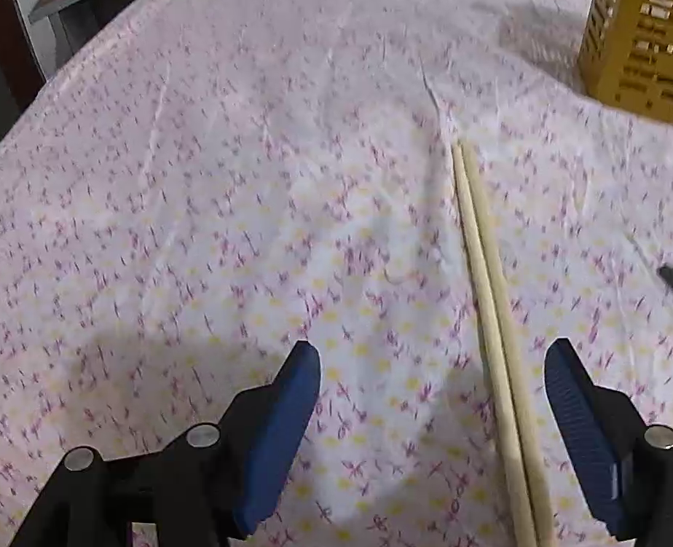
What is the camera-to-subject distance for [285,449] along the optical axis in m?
0.091

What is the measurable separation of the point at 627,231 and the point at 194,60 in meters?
0.314

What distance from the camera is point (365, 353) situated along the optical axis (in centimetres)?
16.3

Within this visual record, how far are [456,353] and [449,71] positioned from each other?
192 millimetres

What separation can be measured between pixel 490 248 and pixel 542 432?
0.082 metres

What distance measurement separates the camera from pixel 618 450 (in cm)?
6.6

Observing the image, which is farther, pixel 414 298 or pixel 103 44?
pixel 103 44

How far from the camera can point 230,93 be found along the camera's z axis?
0.272 m

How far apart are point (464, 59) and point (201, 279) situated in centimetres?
21.9

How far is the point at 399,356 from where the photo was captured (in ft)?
0.526

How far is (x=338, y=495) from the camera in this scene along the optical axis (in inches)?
5.25

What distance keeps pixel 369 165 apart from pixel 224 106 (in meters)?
0.111

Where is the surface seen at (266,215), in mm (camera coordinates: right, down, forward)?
(-33, -26, 207)

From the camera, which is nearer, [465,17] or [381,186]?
[381,186]

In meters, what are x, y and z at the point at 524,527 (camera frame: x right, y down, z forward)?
(0.054, 0.082, 0.117)

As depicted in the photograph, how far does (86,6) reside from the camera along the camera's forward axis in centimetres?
66.6

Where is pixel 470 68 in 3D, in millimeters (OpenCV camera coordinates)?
(84, -134, 261)

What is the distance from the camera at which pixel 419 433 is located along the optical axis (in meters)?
0.143

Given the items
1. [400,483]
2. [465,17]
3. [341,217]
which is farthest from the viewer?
[465,17]

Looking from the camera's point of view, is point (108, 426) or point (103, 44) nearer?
point (108, 426)

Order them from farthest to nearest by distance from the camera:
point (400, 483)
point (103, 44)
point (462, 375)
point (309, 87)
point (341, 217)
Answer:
point (103, 44) > point (309, 87) > point (341, 217) > point (462, 375) > point (400, 483)

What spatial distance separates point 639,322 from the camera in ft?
0.506

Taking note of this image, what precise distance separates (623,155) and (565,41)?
0.487 feet
